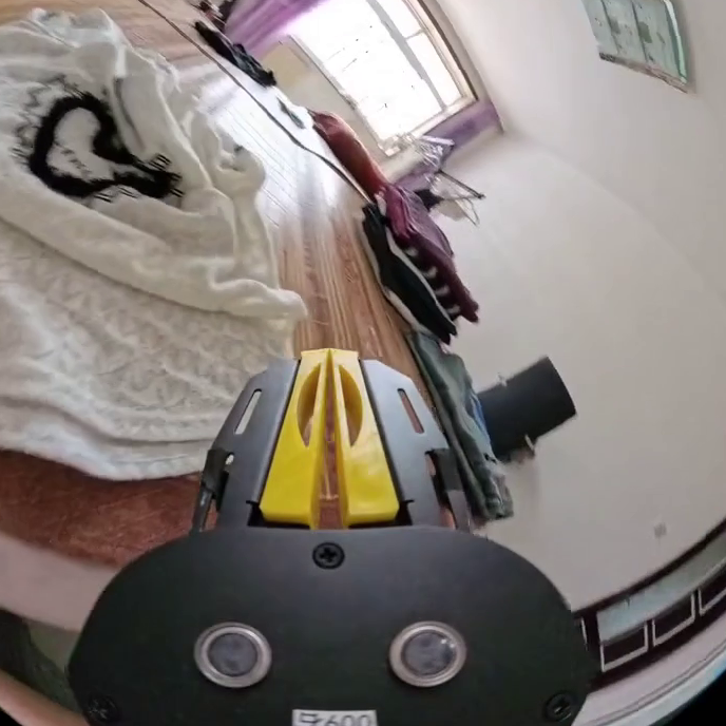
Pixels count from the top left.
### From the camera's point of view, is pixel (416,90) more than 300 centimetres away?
yes

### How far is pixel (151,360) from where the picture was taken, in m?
0.187

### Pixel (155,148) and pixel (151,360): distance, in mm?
239

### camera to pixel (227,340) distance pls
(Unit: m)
0.259

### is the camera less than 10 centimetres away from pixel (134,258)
no

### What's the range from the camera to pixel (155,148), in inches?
8.4

